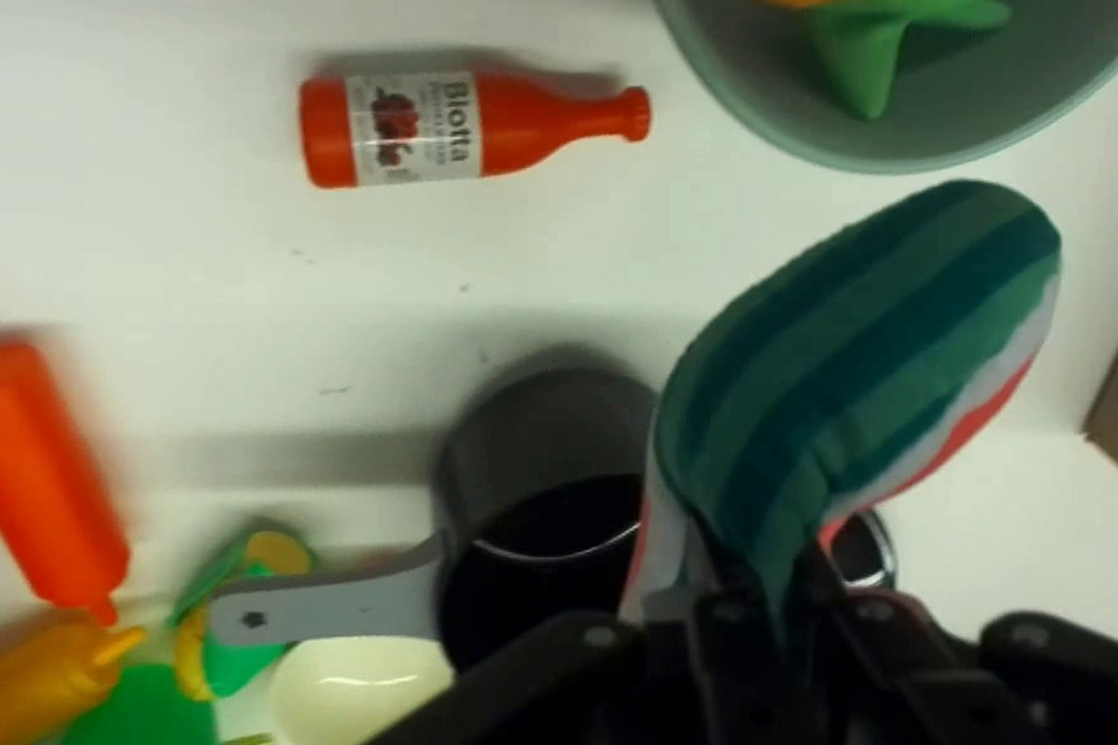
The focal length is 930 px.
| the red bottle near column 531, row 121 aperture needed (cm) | 3.2 |
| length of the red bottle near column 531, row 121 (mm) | 109 |
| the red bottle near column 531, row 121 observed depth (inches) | 11.3 |
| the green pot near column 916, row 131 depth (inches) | 10.4 |
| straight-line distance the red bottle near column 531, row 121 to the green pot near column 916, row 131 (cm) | 11.3 |
